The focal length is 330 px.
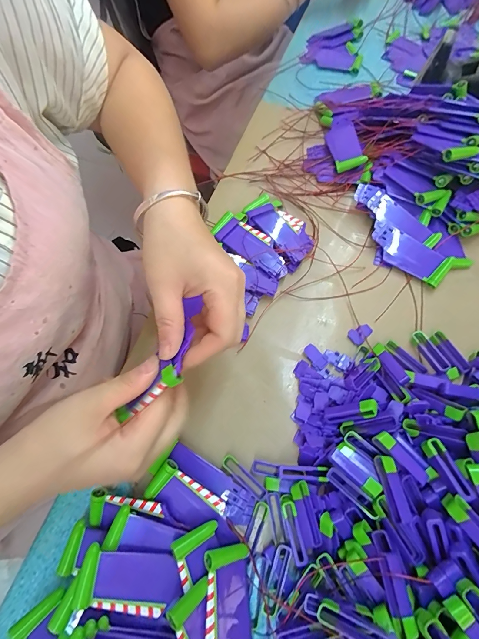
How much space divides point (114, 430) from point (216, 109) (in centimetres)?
74.1

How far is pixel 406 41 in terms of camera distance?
0.53m

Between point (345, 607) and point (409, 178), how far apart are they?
0.41 metres

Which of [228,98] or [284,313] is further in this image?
[228,98]

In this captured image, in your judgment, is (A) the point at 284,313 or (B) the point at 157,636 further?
(A) the point at 284,313

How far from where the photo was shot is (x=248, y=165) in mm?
446

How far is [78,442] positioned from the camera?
7.82 inches

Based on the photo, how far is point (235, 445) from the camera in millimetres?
305

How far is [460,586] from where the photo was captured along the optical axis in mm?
209

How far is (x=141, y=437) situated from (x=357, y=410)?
184 mm

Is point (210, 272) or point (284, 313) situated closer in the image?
point (210, 272)

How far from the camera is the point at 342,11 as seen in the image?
0.59m

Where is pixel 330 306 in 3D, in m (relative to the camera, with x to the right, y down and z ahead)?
(0.101, -0.014, 0.361)

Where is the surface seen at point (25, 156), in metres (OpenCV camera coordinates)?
(-0.143, -0.109, 0.218)

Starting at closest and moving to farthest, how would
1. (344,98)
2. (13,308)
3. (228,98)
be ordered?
(13,308) → (344,98) → (228,98)

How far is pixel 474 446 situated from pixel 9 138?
0.39 m

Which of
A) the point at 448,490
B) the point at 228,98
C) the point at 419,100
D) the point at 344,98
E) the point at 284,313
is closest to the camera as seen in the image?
the point at 448,490

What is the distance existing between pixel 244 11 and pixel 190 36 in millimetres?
98

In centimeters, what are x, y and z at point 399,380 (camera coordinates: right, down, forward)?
(14.7, 5.6, 29.8)

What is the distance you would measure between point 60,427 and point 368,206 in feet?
1.26

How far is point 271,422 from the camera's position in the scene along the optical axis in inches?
12.41

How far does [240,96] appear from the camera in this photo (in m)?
0.70

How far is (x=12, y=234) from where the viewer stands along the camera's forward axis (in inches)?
8.18
